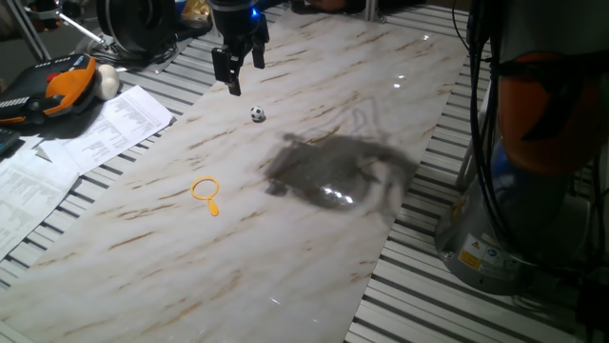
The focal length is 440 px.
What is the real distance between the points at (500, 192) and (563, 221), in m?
0.103
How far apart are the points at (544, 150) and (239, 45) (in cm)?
50.4
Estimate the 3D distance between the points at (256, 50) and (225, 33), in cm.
11.3
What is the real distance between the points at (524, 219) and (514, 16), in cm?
31.4
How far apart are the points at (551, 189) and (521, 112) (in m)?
0.112
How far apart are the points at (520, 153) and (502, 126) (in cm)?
3.9
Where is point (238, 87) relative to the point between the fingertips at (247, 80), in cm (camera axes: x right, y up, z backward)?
-1.2, -2.1, 4.4
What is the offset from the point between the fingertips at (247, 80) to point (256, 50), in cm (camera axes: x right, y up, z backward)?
1.7, 5.6, 0.3
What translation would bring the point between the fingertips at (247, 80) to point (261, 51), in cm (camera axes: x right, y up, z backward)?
2.6, 5.4, 0.2
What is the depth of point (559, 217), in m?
0.656
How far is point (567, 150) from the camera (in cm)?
48.9
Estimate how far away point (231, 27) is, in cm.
71.8
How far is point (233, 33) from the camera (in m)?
0.727
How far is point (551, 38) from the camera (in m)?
0.460
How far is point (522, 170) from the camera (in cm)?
53.1
